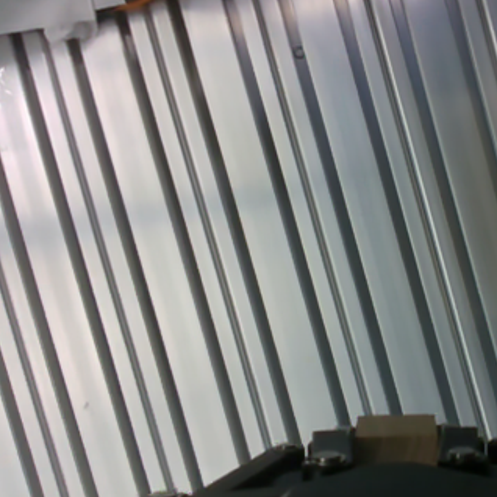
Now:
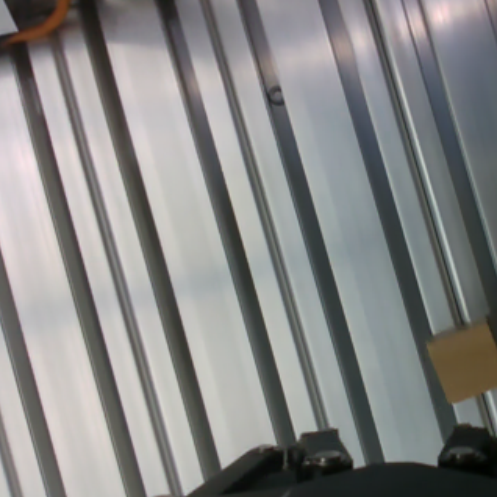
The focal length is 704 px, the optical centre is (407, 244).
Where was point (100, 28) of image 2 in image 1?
[178, 1]
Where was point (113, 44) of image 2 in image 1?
[187, 12]
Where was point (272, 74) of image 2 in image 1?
[296, 35]
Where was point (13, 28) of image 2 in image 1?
[122, 1]
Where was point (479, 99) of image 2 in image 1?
[438, 60]
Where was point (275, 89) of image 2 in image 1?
[299, 47]
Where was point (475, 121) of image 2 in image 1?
[436, 75]
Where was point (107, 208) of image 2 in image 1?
[184, 128]
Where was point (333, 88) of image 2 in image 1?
[340, 49]
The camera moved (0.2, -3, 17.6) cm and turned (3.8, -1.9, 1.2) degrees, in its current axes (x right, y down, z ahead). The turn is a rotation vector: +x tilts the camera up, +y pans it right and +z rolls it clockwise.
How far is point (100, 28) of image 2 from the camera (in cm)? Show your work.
Same point in image 1: (178, 1)
Lens distortion: small
Without the rotation = (178, 1) rotated by (-3.8, 1.9, -1.2) degrees = (203, 59)
Shift in x = 203 - 100 = 103 px
Pixels from centre = 203 - 407 = -204 px
Depth = (focal length · move right - pixels from centre · move ahead) / shift = (704 · 0.2 - (-204) · 17.6) / 103 = (140.8 - (-3590.4)) / 103 = 3731.2 / 103 = 36.2 cm
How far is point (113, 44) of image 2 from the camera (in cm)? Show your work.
Same point in image 1: (187, 12)
Lens distortion: small
Without the rotation = (187, 12) rotated by (-3.8, 1.9, -1.2) degrees = (212, 69)
Shift in x = 212 - 113 = 99 px
Pixels from centre = 212 - 407 = -195 px
Depth = (focal length · move right - pixels from centre · move ahead) / shift = (704 · 0.2 - (-195) · 17.6) / 99 = (140.8 - (-3432)) / 99 = 3572.8 / 99 = 36.1 cm
